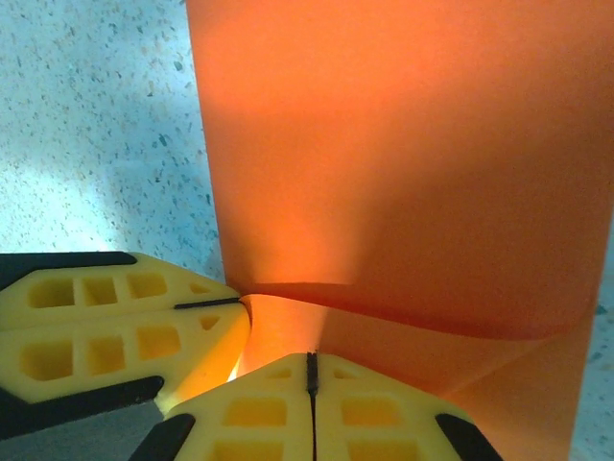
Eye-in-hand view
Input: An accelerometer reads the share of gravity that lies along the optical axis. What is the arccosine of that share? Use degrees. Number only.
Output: 42
